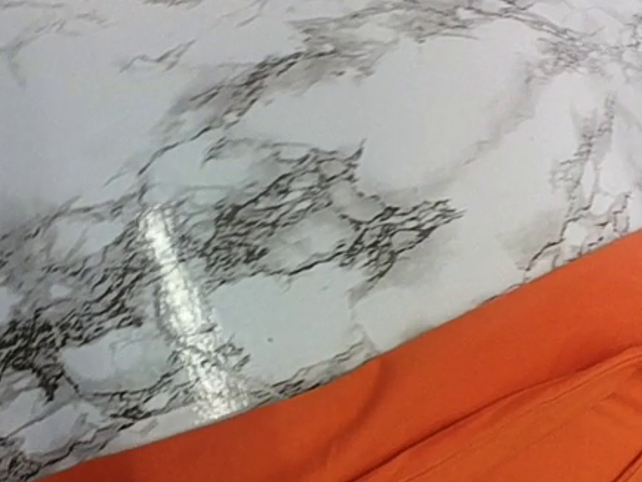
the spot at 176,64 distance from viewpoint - 0.204 m
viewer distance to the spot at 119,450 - 0.155 m
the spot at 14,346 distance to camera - 0.152 m
